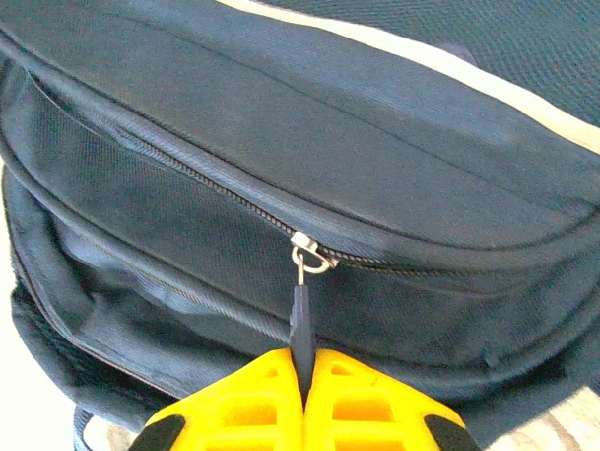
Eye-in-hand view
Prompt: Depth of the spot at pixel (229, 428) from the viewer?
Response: 61 mm.

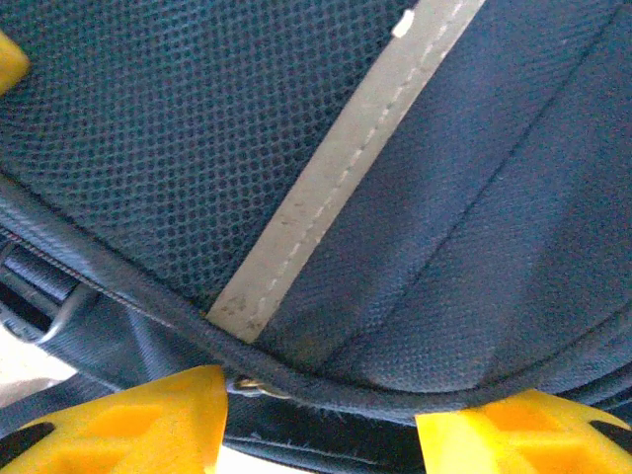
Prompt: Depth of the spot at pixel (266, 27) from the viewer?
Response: 73 mm.

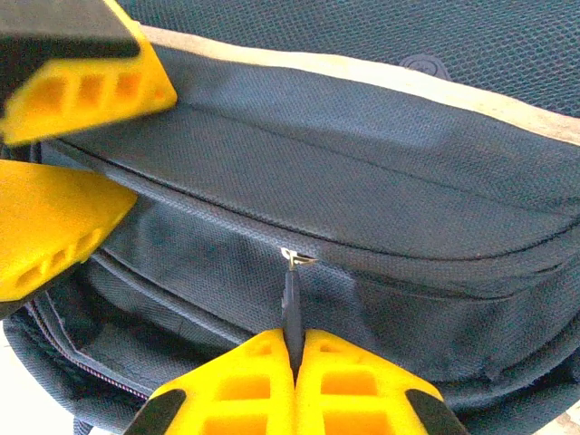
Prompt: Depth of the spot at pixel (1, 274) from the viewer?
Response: 82 mm.

